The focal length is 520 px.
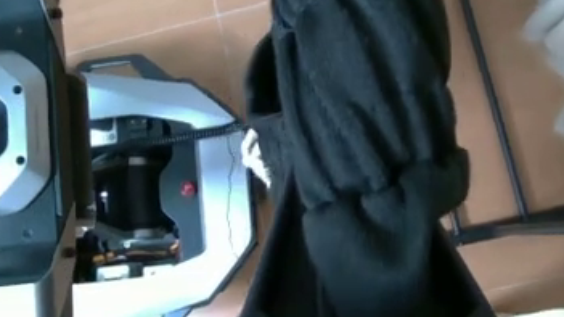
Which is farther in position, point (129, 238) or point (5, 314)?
point (129, 238)

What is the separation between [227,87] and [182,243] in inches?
18.06

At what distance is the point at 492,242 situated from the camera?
121.6cm

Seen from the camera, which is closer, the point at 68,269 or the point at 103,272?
the point at 68,269

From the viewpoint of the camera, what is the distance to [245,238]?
1047mm

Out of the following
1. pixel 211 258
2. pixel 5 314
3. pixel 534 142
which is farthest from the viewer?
pixel 534 142

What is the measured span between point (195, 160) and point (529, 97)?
819mm

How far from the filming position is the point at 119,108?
1106 millimetres

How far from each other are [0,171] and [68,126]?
91mm

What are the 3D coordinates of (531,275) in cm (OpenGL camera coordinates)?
(59.1, -27.8, -119.4)

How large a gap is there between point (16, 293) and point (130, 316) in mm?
653

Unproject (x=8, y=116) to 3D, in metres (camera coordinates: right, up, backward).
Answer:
(-0.235, 0.035, -0.462)

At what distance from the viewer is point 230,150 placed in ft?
3.520

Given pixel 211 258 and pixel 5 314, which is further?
pixel 211 258

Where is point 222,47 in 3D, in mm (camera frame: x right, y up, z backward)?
(-151, 285, -1375)

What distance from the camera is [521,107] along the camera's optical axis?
4.126 feet

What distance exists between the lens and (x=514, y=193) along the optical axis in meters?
1.224

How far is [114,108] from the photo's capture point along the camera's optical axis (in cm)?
110.6

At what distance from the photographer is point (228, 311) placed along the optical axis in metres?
1.266

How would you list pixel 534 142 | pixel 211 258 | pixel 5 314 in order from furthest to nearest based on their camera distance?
pixel 534 142 > pixel 211 258 > pixel 5 314

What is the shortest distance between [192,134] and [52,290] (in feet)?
2.150

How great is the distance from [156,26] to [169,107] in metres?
0.388

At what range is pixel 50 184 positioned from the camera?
0.473m
